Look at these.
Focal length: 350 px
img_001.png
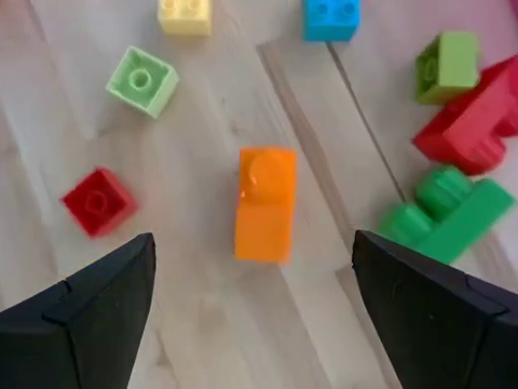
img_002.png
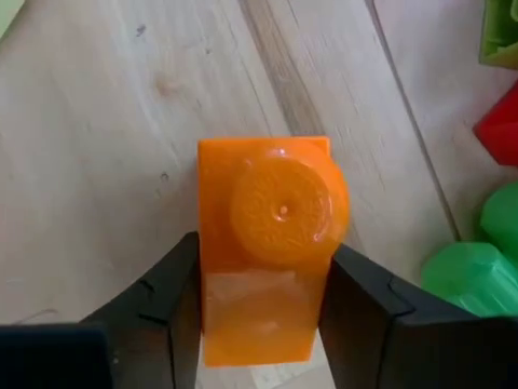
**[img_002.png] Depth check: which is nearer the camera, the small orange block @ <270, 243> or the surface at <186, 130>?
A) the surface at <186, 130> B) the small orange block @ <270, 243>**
B

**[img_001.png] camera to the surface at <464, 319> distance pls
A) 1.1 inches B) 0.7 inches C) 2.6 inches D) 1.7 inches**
C

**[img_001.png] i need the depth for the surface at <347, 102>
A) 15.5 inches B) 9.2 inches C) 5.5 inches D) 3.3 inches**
B

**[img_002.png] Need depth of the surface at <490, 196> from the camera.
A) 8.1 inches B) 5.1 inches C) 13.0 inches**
B

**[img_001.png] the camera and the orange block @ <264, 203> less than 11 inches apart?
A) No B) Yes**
B

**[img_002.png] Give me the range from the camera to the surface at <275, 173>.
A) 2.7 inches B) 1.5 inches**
A

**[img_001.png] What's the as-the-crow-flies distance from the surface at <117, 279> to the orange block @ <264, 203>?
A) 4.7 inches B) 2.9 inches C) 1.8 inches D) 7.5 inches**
A

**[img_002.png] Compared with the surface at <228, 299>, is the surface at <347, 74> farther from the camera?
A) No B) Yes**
B

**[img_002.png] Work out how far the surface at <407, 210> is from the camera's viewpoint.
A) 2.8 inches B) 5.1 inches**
B

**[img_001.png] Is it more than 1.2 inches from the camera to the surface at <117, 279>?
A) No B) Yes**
B

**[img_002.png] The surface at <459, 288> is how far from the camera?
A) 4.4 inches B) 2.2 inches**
A

